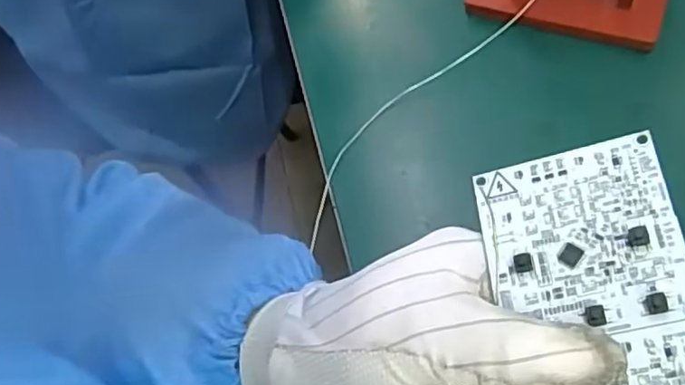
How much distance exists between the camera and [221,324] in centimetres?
25.7

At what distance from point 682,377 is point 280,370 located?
135 mm

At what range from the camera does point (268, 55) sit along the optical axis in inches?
29.39

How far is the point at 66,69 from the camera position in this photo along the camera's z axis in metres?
0.79

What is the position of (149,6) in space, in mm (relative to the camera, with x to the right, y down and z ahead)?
(-179, -175, 666)

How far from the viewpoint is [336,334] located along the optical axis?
21.5cm

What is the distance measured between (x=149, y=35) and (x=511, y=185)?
560mm

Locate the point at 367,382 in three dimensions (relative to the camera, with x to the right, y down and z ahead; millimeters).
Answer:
(9, 63, 205)

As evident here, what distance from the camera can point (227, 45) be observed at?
72.5 centimetres

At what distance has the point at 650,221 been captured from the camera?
0.20 meters

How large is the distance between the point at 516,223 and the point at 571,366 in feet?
0.20

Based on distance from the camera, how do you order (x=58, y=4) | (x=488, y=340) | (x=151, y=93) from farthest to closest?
1. (x=151, y=93)
2. (x=58, y=4)
3. (x=488, y=340)

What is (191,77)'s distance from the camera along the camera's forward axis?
76.7cm

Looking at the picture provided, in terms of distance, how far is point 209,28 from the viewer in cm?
69.7

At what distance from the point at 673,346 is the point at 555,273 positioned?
0.151ft

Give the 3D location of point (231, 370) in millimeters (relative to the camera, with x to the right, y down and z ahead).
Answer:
(-42, 70, 249)

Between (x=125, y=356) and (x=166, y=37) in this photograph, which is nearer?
(x=125, y=356)

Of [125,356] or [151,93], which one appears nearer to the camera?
[125,356]

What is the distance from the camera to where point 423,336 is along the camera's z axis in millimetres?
197

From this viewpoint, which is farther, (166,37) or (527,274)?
(166,37)

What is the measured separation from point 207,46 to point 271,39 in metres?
0.07

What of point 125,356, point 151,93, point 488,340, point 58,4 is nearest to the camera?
point 488,340

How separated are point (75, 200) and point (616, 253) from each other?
10.52 inches
